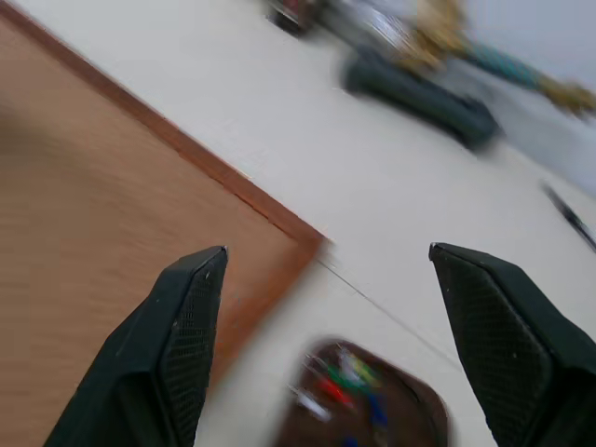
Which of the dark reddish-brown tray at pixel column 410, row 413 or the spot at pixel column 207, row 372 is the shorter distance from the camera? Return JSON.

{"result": "spot at pixel column 207, row 372"}

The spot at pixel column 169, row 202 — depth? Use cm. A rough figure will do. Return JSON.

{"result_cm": 23}

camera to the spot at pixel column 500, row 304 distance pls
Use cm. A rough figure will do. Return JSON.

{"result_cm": 7}

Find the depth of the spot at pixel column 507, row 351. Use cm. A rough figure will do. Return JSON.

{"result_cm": 7}

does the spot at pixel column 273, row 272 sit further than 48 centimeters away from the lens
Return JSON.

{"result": false}

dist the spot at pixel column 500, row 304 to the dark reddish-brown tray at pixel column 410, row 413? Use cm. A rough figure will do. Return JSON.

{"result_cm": 15}

